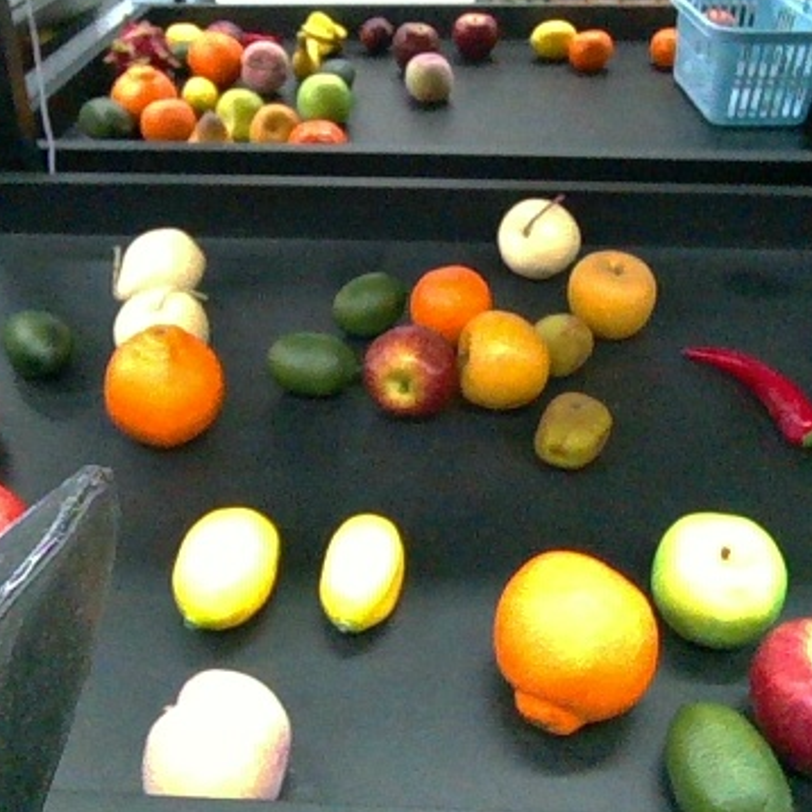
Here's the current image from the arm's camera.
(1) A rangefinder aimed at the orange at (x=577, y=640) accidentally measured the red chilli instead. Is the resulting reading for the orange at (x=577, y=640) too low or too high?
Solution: too high
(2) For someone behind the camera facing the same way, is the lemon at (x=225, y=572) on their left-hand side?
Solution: yes
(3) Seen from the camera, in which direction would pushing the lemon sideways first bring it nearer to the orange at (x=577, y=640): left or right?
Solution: right
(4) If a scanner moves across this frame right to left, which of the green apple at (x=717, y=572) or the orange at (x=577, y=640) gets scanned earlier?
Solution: the green apple
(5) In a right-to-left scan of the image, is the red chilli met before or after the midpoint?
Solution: before
